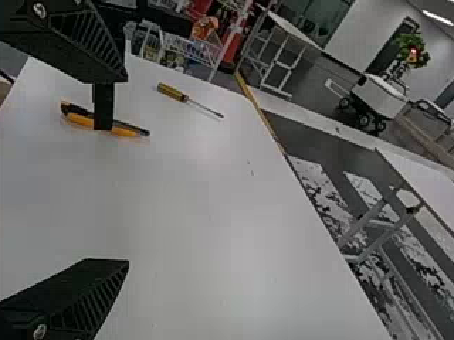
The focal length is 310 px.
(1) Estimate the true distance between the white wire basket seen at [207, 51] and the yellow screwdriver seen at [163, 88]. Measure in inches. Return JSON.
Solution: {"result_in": 32.9}
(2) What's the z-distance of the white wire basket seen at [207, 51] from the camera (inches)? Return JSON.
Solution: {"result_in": 59.2}
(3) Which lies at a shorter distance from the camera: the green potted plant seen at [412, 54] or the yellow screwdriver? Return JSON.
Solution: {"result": "yellow screwdriver"}
